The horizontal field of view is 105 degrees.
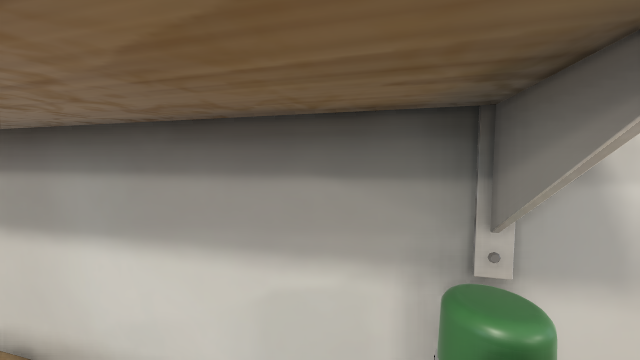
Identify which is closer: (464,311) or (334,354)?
(464,311)

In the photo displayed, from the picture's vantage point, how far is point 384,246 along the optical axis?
0.632 ft

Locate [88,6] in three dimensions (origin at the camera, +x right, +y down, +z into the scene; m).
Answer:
(-0.060, -0.045, 0.064)

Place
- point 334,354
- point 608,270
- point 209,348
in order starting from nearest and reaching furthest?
1. point 608,270
2. point 334,354
3. point 209,348

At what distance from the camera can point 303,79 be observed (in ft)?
0.390

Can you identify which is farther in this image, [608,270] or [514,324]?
[608,270]

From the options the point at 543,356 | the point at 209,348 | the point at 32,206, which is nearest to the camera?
the point at 543,356

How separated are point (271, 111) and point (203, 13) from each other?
0.124 m

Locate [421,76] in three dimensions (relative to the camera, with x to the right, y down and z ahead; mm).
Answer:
(47, -48, 114)

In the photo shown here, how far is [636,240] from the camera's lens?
0.155 metres

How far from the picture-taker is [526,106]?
131 millimetres

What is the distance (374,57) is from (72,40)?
0.103 metres

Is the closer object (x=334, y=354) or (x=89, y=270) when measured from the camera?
(x=334, y=354)

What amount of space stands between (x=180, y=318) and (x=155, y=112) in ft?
0.648

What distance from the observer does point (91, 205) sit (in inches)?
10.42

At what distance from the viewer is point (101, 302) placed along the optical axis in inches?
10.62

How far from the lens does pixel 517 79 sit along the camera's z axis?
118mm

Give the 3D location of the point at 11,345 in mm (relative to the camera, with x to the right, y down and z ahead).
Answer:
(-390, 209, 312)

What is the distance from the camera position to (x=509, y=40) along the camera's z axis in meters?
0.081

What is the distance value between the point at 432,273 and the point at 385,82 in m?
0.144

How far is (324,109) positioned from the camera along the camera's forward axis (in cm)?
18.3

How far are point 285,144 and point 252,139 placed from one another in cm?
3.1

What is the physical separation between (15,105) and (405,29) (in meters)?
0.259
